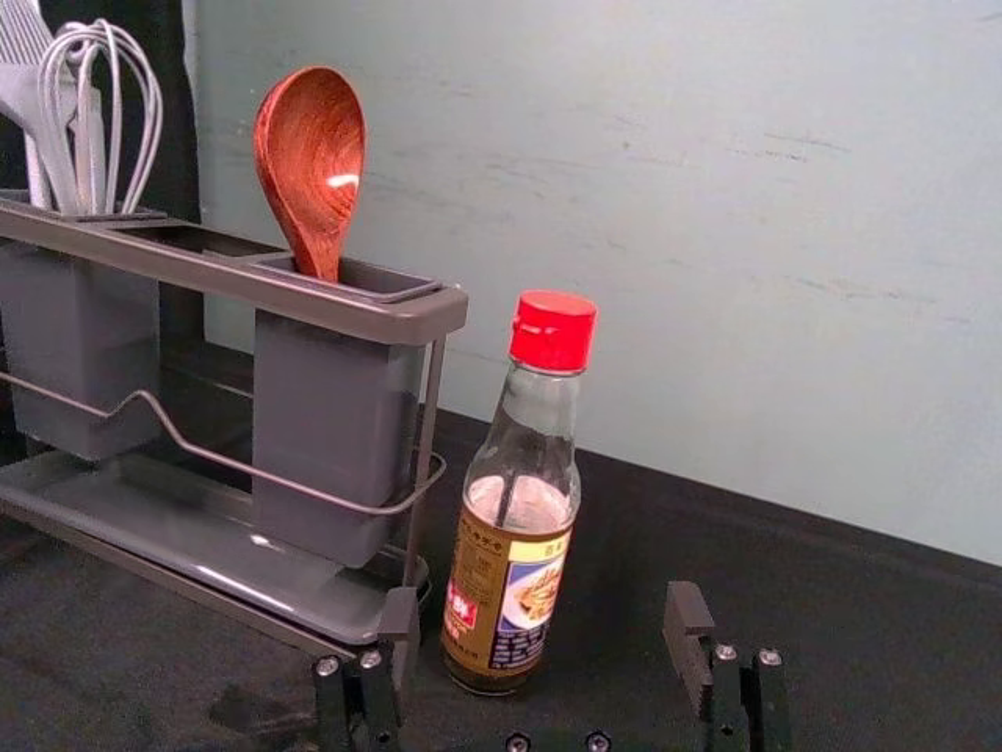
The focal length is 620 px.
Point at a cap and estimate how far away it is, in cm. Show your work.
Pixel: (555, 321)
Endpoints: (514, 323), (590, 337)
Size in pixels = √((590 − 514)² + (337 − 323)²) = 77 px
True size ≈ 2.7 cm
Distance = focal length × true size ÷ size in pixels = 620 × 2.7 ÷ 77 = 21.7 cm
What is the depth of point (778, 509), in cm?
46.1
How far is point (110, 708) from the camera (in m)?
0.23
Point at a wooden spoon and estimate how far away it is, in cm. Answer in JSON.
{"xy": [310, 126], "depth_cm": 25.4}
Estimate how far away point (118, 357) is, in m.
0.30
